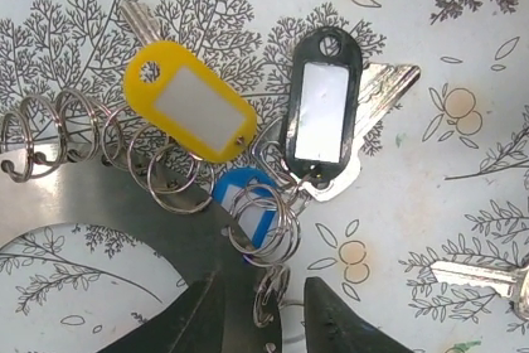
What's the actual width across the yellow key at pixel (189, 102)? (in inches) Number only.
0.9
So how far away from us is the yellow key at pixel (189, 102) in this picture? (in inches) Number only.
5.5
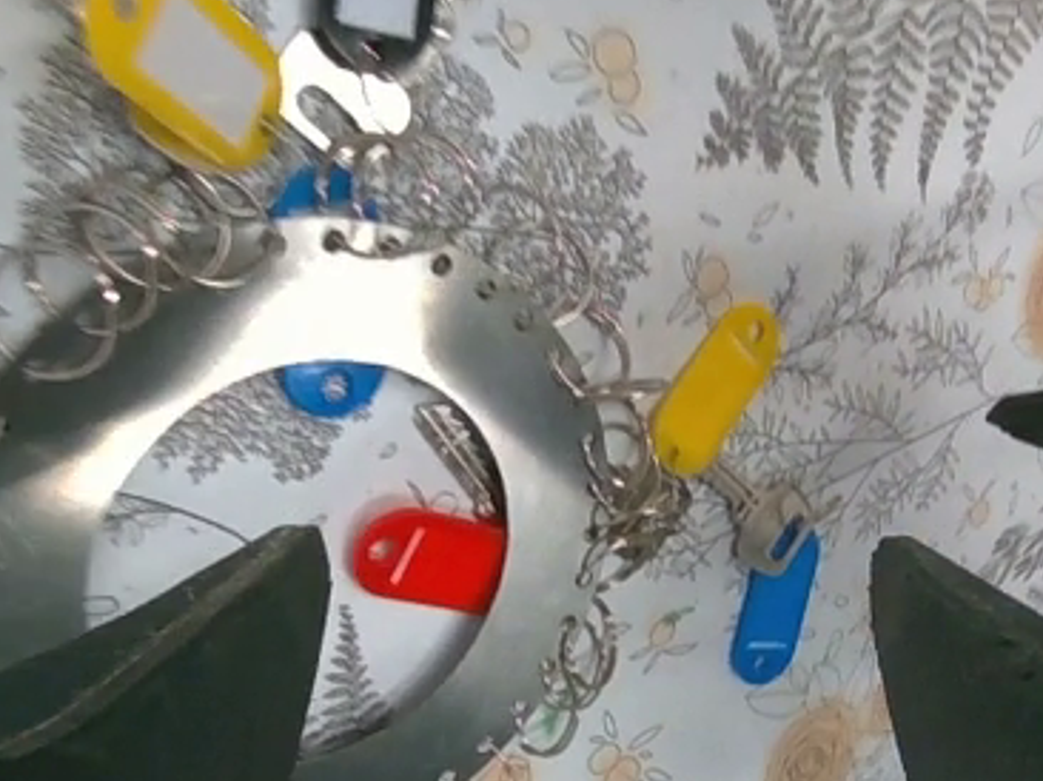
So how far away from us is the yellow key at pixel (725, 374) in this picture? (in inches) Number only.
11.0
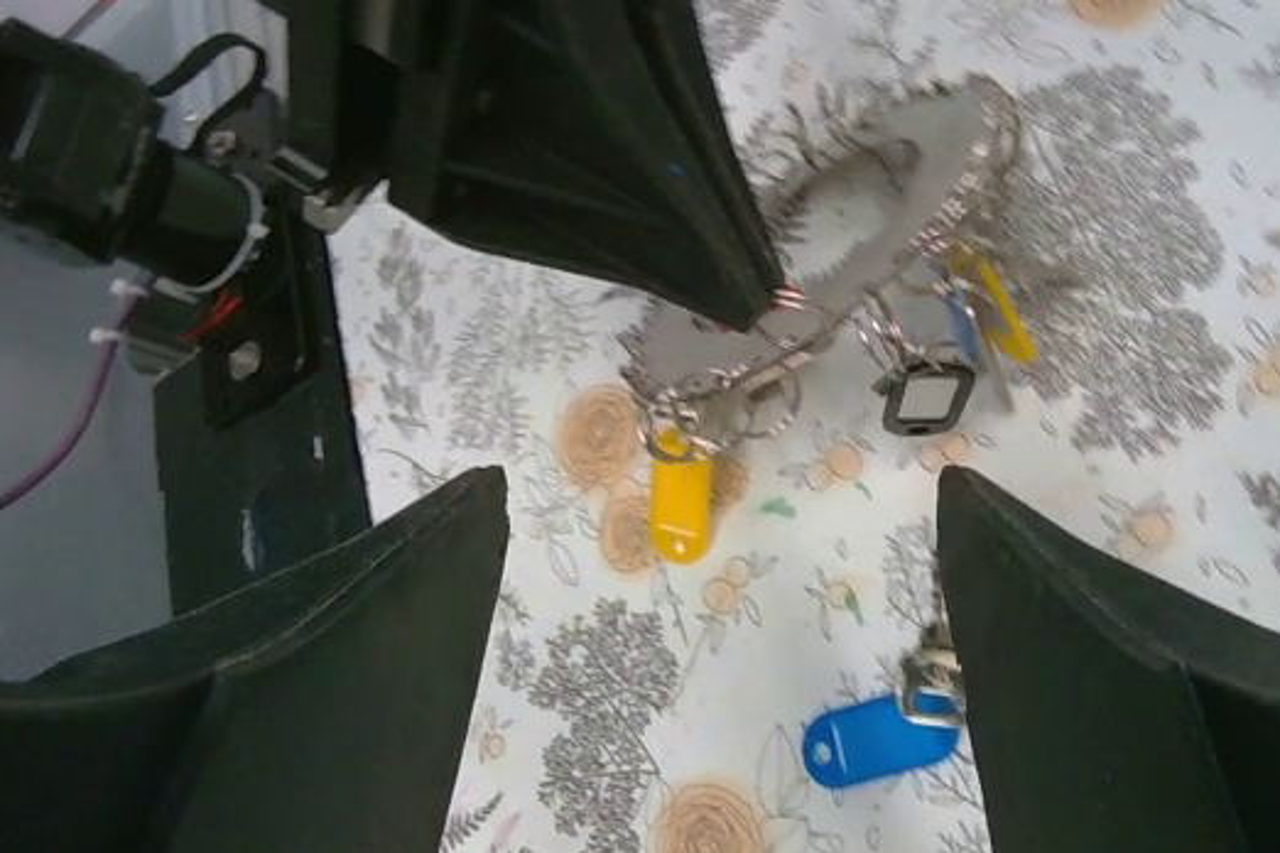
So how far away from us is the blue key at pixel (859, 743) in this picture? (in inches) Number only.
11.1
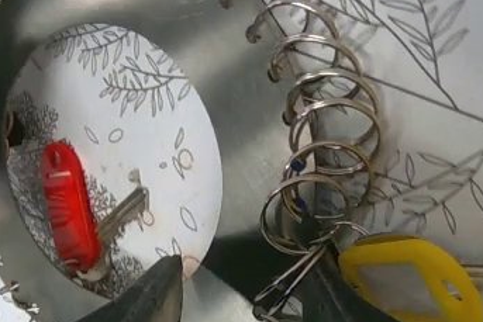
So how far away from us is the red key in this picture? (in inches) Number only.
7.9
